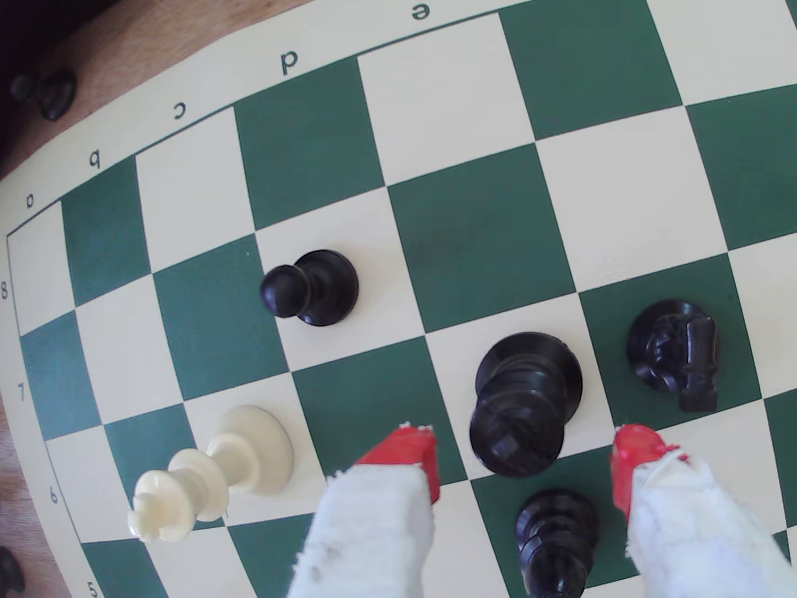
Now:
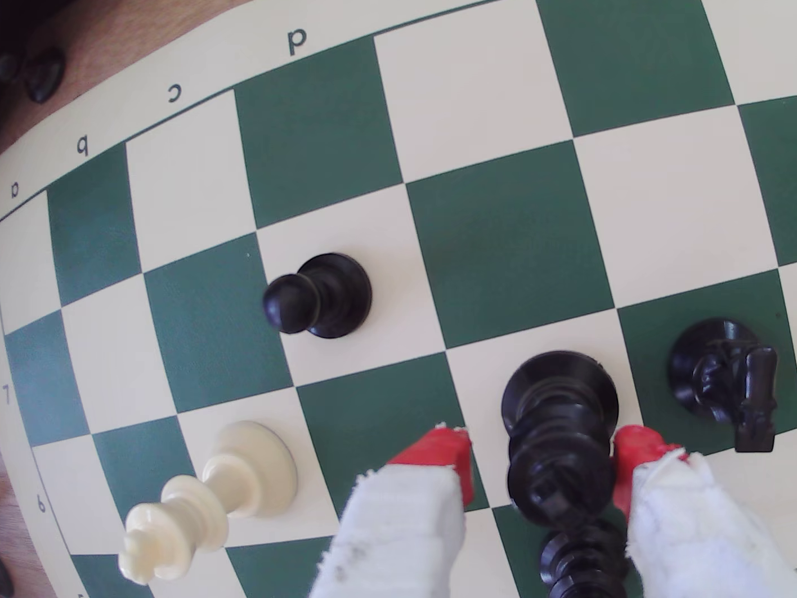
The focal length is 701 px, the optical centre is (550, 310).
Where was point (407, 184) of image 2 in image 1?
[388, 187]
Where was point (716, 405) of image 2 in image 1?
[667, 375]
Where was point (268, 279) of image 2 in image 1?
[265, 272]
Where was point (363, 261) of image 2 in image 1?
[351, 256]
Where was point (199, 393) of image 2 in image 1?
[204, 381]
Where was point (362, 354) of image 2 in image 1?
[351, 340]
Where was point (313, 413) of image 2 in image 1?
[307, 396]
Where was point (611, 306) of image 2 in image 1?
[573, 290]
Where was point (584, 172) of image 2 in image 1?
[546, 171]
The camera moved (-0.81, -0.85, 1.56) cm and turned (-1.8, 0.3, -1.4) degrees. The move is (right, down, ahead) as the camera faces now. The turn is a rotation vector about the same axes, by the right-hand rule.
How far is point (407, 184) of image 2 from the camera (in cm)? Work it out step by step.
In image 1: (388, 187)
Lens distortion: small
With the camera's turn undone = (388, 187) rotated by (1.8, -0.3, 1.4) degrees = (386, 160)
Parallax in y = 160 - 184 = -24 px
Pixels from centre = 160 - 310 = -150 px
Depth = (focal length · move down - pixels from centre · move ahead) / parallax = (701 · (-0.85) - (-150) · 1.56) / (-24) = (-595.85 - (-234)) / (-24) = -361.85 / (-24) = 15.1 cm
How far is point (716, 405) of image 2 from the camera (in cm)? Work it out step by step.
In image 1: (667, 375)
Lens distortion: small
With the camera's turn undone = (667, 375) rotated by (1.8, -0.3, 1.4) degrees = (662, 356)
Parallax in x = 662 - 716 = -54 px
Pixels from centre = 662 - 550 = 112 px
Depth = (focal length · move right - pixels from centre · move ahead) / parallax = (701 · (-0.81) - 112 · 1.56) / (-54) = (-567.81 - 174.72) / (-54) = -742.53 / (-54) = 13.8 cm
